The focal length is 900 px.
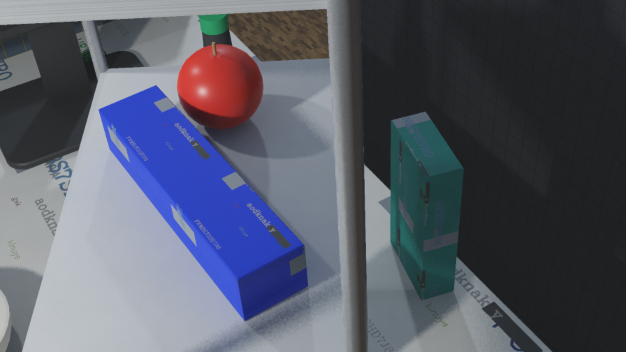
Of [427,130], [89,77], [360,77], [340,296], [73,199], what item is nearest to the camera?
[360,77]

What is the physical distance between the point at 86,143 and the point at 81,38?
0.697 m

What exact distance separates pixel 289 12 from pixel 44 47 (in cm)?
181.1

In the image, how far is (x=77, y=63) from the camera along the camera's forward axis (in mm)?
1169

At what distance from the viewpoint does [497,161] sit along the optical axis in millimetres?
1385

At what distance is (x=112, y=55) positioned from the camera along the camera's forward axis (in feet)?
4.175

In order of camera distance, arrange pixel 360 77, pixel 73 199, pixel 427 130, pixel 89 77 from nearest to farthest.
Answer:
pixel 360 77, pixel 73 199, pixel 427 130, pixel 89 77

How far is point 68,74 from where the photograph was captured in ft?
3.845

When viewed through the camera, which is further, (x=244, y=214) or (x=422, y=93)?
(x=422, y=93)

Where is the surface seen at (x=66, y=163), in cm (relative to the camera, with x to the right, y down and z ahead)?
(-31.0, -1.6, 112.5)

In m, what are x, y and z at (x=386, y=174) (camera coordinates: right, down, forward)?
(0.143, -0.002, 1.758)

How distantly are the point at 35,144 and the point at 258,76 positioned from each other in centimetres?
57.7

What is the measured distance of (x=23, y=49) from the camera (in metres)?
1.304

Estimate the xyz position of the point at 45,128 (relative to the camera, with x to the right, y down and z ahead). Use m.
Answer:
(-0.346, -0.062, 1.162)

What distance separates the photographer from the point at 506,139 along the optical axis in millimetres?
1339

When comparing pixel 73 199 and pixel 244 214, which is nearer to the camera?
pixel 244 214

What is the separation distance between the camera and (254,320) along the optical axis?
0.544 metres

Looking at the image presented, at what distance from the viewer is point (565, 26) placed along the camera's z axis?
1.124 m

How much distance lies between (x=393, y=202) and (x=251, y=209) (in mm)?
403

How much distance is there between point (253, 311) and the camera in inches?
21.37

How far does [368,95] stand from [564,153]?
53.0 centimetres

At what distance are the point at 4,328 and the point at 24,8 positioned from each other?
0.649 m
